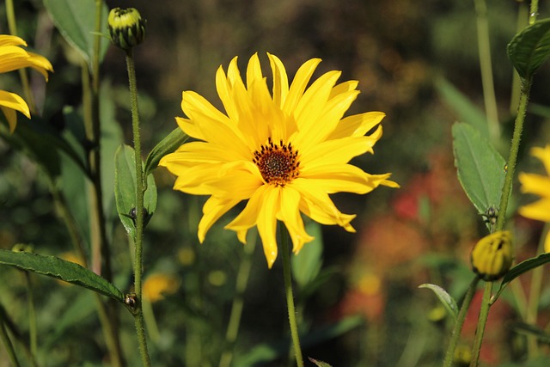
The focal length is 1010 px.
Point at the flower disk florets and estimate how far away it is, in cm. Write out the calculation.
Pixel: (277, 162)
Edges: (260, 147), (294, 178)
Size in the image = √((294 - 260)² + (178 - 147)²) = 46 px
Physical size ≈ 1.7 cm
Depth = focal length × physical size / size in the image = 1010 × 1.7 / 46 = 37.3 cm
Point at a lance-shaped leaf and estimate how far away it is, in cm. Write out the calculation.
Pixel: (478, 167)
Edges: (462, 123), (491, 205)
Size in the image = √((491 - 462)² + (205 - 123)²) = 87 px
Physical size ≈ 3.2 cm
Depth = focal length × physical size / size in the image = 1010 × 3.2 / 87 = 37.1 cm
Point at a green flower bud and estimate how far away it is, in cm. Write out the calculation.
Pixel: (492, 255)
Edges: (481, 278), (505, 230)
Size in the image = √((505 - 481)² + (278 - 230)²) = 54 px
Physical size ≈ 1.6 cm
Depth = focal length × physical size / size in the image = 1010 × 1.6 / 54 = 29.9 cm
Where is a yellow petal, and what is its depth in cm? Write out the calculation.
Pixel: (343, 179)
Edges: (300, 174), (388, 177)
Size in the image = √((388 - 300)² + (177 - 174)²) = 88 px
Physical size ≈ 3.1 cm
Depth = focal length × physical size / size in the image = 1010 × 3.1 / 88 = 35.6 cm
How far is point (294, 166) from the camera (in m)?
0.377
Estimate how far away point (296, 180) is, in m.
0.367
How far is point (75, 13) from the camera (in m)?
0.441
